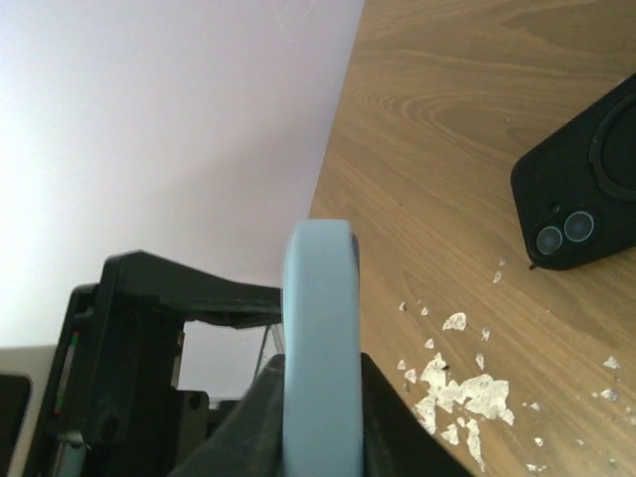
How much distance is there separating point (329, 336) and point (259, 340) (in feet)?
2.698

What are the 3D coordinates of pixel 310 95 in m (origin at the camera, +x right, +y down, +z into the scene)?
(-0.015, -0.242, 0.651)

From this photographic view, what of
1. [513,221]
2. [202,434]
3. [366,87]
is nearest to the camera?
[202,434]

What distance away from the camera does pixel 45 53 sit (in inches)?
21.22

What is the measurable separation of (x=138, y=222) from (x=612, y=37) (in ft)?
2.171

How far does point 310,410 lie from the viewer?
0.061 meters

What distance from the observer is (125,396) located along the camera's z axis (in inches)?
5.78

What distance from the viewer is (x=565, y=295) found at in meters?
0.212

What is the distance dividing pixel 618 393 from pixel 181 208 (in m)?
0.638

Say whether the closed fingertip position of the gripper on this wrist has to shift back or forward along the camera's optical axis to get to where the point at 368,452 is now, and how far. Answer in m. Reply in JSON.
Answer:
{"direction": "back", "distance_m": 0.036}

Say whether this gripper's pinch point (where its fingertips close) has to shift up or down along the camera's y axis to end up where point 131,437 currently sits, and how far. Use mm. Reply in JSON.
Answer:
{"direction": "down", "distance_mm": 44}

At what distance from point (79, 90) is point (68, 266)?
29.5 centimetres

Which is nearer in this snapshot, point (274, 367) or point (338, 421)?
point (338, 421)

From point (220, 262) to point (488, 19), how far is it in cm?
58.2

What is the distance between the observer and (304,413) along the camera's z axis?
61 millimetres

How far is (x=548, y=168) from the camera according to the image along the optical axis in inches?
8.65

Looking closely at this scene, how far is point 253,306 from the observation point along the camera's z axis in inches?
5.82

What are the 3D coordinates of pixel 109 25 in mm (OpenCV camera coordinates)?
(-297, -304, 544)

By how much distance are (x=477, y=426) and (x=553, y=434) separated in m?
0.057

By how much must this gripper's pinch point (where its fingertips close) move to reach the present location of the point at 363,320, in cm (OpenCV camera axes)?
(4.8, 5.6, 33.7)

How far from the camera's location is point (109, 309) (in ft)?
0.480

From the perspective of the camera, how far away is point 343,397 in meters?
0.062

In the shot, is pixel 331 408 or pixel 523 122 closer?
pixel 331 408

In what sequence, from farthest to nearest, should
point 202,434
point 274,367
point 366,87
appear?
point 366,87 → point 202,434 → point 274,367

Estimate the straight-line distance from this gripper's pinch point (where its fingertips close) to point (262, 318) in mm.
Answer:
79

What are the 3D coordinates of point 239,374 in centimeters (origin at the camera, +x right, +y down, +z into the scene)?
(-17.8, 30.0, 86.9)
